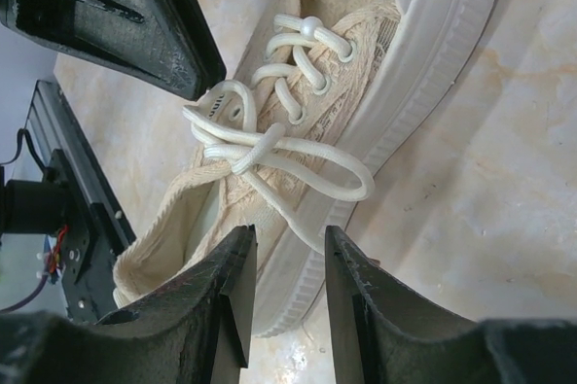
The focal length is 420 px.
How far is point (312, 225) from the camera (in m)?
0.190
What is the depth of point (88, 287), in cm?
44.7
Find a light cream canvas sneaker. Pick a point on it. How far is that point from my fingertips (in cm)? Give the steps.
Where the fingertips would meet: at (287, 235), depth ≈ 14.9 cm
Light cream canvas sneaker: at (369, 30), depth ≈ 15.6 cm
Forward = object depth - fingertip depth = 15.6 - 14.9 = 0.7 cm
Right of the fingertips ≈ 3.0 cm
Down from the fingertips ≈ -7.5 cm
Total distance = √(forward² + right² + down²) = √(0.7² + 3.0² + (-7.5)²) = 8.1 cm
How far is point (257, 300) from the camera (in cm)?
19.5
